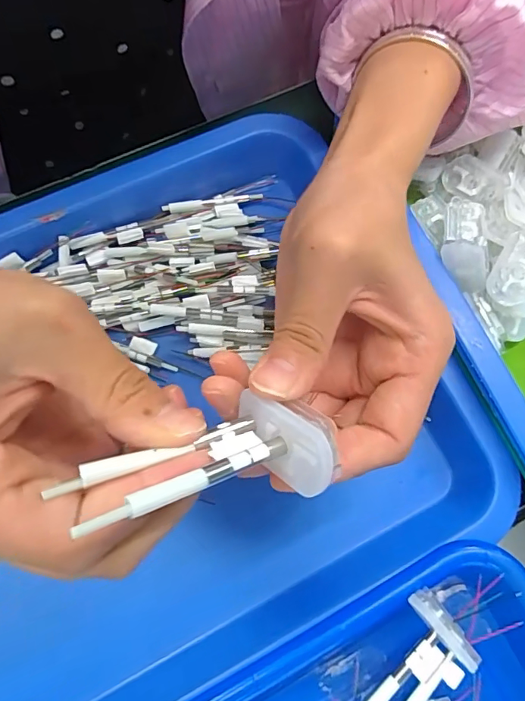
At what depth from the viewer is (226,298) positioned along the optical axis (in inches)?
10.47

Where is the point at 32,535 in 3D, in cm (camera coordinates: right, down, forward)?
(-5.3, 4.3, 11.4)

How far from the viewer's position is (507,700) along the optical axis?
20.5 centimetres

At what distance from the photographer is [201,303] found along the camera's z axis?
0.857 ft

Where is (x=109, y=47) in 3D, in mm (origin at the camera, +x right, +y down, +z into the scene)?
(-73, -147, 235)

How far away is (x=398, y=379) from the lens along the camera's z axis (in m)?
0.148

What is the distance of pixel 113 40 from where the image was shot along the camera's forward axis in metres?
0.232

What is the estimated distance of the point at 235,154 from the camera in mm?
279

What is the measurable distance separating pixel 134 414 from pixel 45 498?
29mm

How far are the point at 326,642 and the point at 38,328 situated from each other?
191 millimetres

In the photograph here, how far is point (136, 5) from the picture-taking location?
0.724ft

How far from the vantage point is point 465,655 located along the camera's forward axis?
183mm

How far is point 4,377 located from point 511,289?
21.5 centimetres

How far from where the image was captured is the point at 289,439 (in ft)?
0.428

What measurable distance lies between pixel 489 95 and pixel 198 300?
182 millimetres

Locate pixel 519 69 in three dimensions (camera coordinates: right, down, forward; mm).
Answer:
(123, -133, 210)

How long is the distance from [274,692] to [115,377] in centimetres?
17.8
